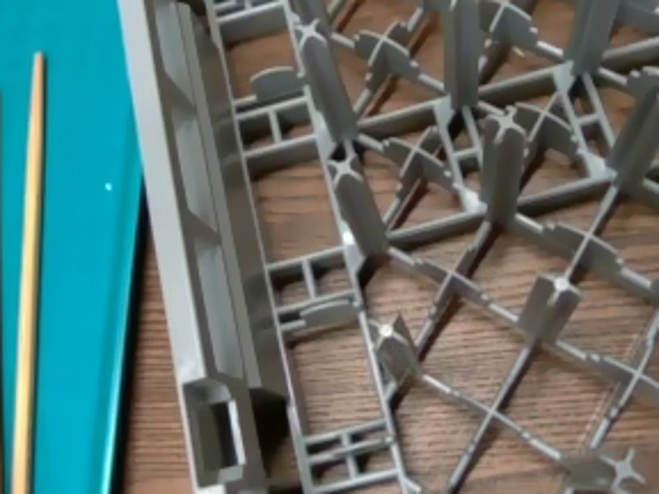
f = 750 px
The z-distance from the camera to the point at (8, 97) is 37.3 cm.
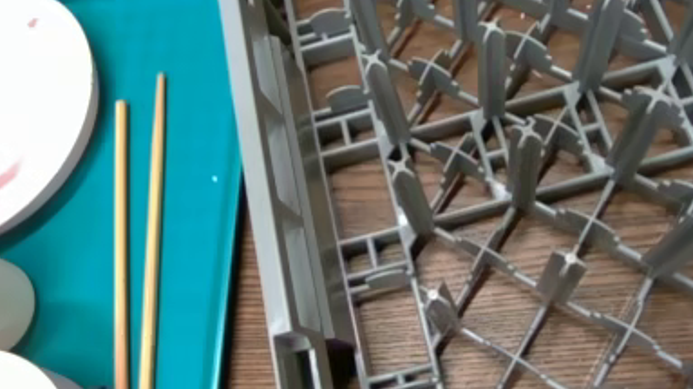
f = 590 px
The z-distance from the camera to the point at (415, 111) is 33.3 cm.
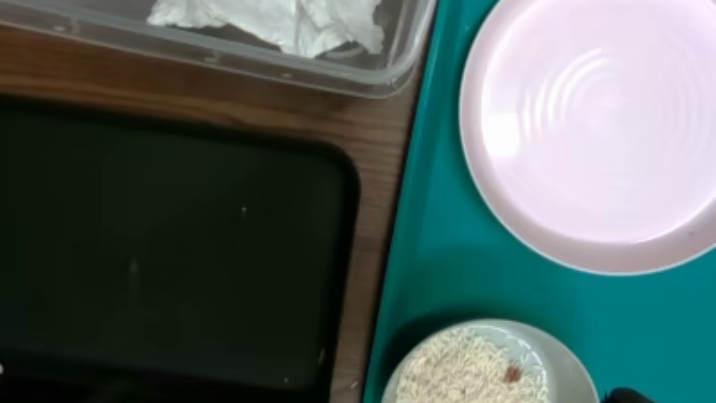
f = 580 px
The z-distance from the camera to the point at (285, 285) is 35.5 cm.
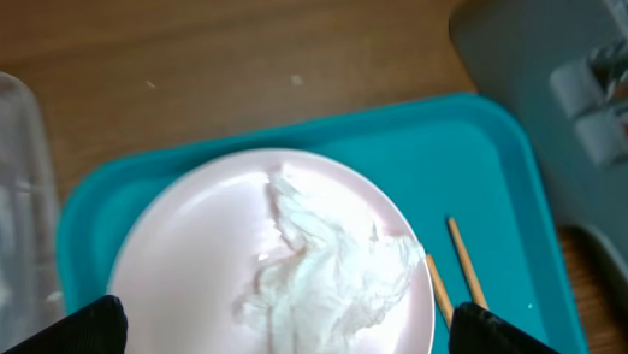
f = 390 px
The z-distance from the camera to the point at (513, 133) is 27.1 cm.
